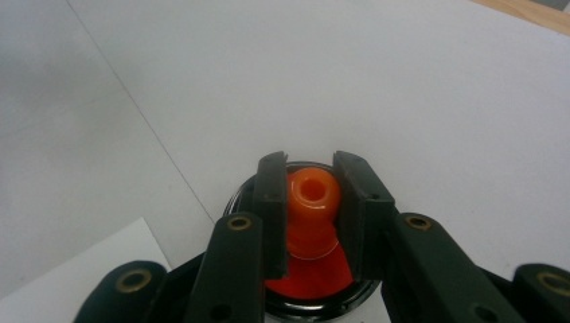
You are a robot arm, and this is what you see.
**Question:** So how far away from us is the surface at <243, 30> in this picture? (Unit: centimetres) Roughly is fine. Tell me briefly.
**Answer:** 24 cm or so.

**Question:** Judge whether the surface at <71, 86> lies more than 10 cm away from the camera. Reply YES or NO.
**Answer:** YES.

**Question:** Estimate the depth separation of the surface at <445, 41> relative to the surface at <233, 104>. (Unit: centimetres) Roughly is fine. Answer in a sentence.
**Answer:** That's about 4 cm.

**Question:** What's the depth to the surface at <128, 115>? (Unit: centimetres) Roughly is fine. Tell me briefly.
**Answer:** About 18 cm from the camera.

**Question:** How much extra distance from the camera does the surface at <125, 63> have compared with the surface at <168, 197>? (Unit: centimetres) Roughly is fine. Answer in a sentence.
**Answer:** It's 7 cm deeper.

**Question:** Between the surface at <243, 30> and the surface at <168, 197>, what's the distance? (Unit: centimetres) Roughly is fine. Tell me briefly.
**Answer:** Approximately 16 cm.

